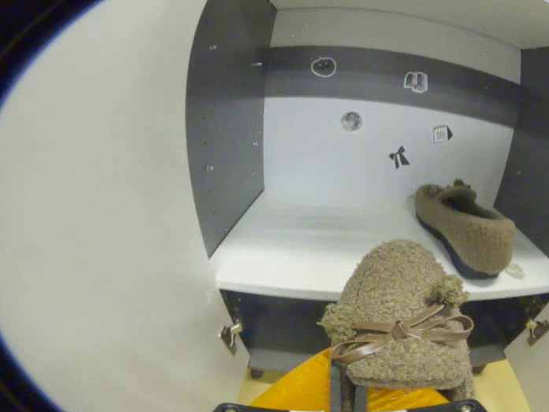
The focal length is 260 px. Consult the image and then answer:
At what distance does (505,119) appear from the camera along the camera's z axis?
0.38 meters

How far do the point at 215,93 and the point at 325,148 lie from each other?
0.983 feet

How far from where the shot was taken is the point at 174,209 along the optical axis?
0.27 meters

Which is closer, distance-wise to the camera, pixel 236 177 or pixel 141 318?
pixel 141 318

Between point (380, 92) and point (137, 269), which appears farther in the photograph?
point (380, 92)

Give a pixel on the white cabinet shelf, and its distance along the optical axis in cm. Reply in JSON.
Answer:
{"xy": [310, 257], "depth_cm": 36.0}

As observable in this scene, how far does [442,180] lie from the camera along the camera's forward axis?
51.3 cm

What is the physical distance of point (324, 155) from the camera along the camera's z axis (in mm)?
557

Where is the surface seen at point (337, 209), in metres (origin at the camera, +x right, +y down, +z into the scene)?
(0.132, 0.009, 0.518)

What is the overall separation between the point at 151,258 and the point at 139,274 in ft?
0.08

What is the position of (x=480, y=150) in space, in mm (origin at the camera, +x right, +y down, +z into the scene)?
(482, -169, 446)

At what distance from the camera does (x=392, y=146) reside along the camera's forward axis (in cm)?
50.8

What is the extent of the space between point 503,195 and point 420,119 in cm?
29.9

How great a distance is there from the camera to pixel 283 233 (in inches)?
16.96

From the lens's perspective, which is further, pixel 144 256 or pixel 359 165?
pixel 359 165

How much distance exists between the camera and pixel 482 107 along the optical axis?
0.40m

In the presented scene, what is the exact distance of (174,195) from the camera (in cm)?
27.1

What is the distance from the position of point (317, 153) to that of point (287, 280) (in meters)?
0.35

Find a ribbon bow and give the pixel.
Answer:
(400, 332)
